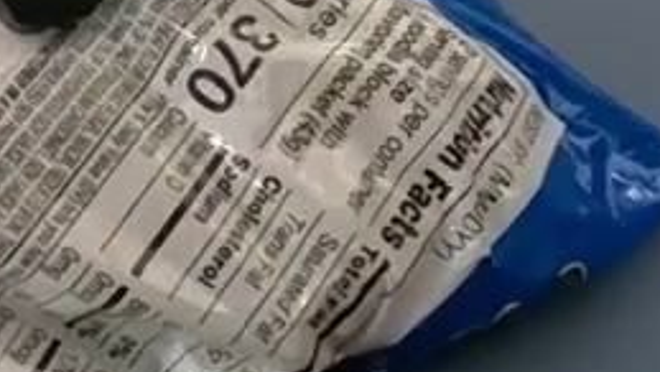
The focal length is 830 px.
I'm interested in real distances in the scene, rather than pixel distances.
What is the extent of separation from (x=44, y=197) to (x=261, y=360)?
0.029m

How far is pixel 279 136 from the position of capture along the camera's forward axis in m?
0.090

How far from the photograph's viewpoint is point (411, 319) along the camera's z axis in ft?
0.305

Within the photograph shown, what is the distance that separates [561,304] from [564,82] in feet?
0.094

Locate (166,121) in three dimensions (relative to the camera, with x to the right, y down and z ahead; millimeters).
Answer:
(-18, -7, 88)

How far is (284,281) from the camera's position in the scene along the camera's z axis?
8.8 cm

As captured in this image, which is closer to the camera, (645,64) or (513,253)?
(513,253)

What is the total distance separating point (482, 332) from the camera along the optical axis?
111 millimetres

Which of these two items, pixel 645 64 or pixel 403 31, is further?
pixel 645 64

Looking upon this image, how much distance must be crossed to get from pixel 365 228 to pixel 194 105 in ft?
0.074

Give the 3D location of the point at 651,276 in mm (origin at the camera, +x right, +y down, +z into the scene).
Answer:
(41, 12, 111)

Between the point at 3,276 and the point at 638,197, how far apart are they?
0.242 feet

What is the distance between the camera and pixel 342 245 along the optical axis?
3.53 inches

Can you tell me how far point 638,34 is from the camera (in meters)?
0.130

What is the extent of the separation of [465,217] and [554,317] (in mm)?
25

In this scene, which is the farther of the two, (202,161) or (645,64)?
(645,64)

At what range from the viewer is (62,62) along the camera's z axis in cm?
8.7

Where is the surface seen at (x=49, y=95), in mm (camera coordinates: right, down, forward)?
(-30, -10, 86)

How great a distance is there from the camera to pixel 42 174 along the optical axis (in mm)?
84

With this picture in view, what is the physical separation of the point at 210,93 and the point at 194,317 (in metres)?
0.024

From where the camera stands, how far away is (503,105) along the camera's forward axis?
0.098 meters
